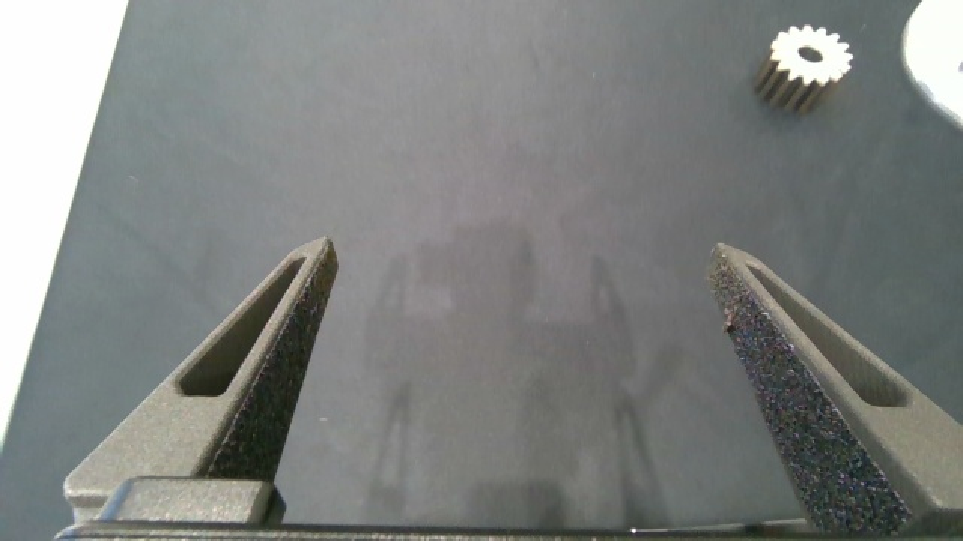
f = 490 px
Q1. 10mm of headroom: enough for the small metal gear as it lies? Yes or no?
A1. no

